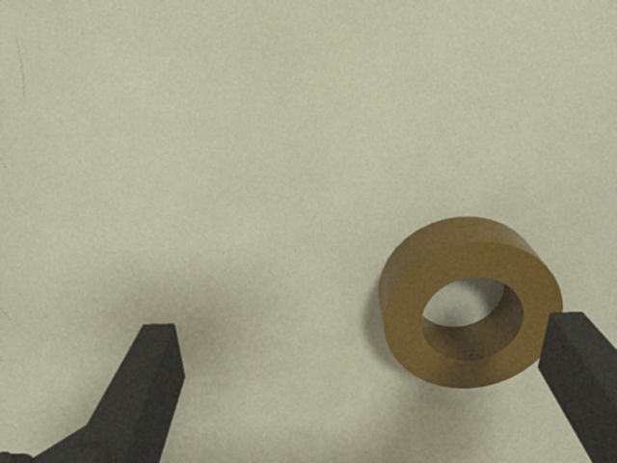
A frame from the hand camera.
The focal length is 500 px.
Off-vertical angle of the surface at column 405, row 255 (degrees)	0 degrees
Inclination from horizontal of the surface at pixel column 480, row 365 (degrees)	1 degree
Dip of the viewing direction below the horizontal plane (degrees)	65 degrees
